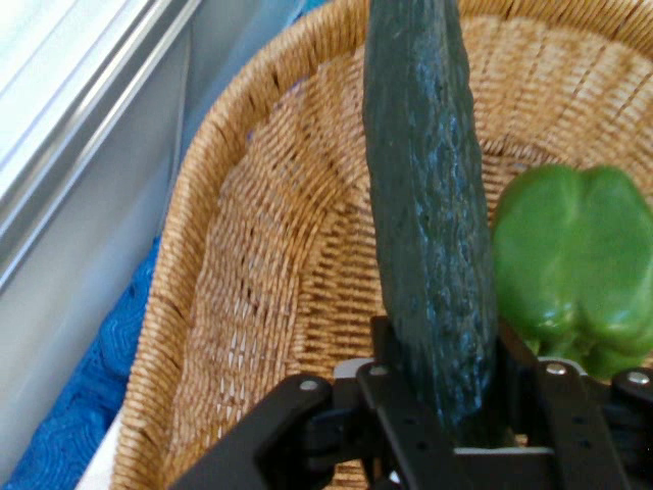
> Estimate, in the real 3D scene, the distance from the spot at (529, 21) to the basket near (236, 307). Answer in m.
Around 0.183 m, point to point.
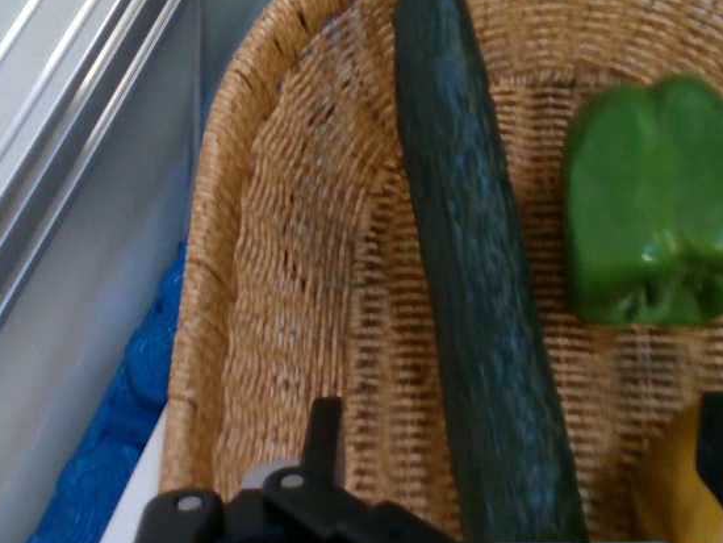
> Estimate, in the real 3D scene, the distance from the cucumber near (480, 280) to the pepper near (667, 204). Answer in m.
Around 0.063 m, point to point.
